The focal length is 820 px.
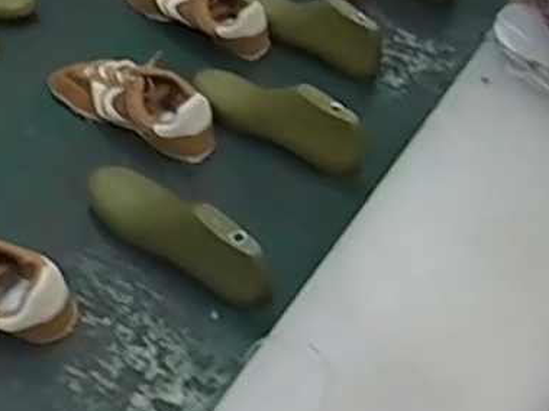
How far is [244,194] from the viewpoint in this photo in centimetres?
95.6

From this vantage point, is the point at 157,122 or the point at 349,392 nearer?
the point at 349,392

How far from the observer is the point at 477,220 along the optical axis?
0.882m

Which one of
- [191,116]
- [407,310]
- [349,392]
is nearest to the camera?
[349,392]

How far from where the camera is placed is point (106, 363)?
756mm

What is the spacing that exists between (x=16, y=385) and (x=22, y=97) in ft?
1.360

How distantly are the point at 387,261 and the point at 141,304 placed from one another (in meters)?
0.247

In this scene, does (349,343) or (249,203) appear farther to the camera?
(249,203)

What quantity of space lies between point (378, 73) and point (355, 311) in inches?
17.75

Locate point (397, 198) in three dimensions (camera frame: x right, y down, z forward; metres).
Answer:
(0.132, -0.007, 0.880)

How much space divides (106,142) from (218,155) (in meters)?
0.132

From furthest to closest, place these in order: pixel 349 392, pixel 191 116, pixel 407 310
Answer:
1. pixel 191 116
2. pixel 407 310
3. pixel 349 392

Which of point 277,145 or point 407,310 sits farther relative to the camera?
point 277,145

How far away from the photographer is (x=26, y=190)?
0.904m

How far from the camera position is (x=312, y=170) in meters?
0.963

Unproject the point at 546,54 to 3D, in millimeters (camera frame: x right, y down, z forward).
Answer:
(340, -189, 1022)

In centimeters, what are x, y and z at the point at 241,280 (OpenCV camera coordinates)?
(-3.2, 7.1, 78.5)

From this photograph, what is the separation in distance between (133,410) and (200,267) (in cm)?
15.2

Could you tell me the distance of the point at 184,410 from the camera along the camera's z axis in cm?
73.0

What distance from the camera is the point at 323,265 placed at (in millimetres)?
795

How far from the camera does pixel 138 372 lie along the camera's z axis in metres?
0.755

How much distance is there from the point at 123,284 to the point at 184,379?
0.420 ft

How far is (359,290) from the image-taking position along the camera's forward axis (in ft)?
2.573
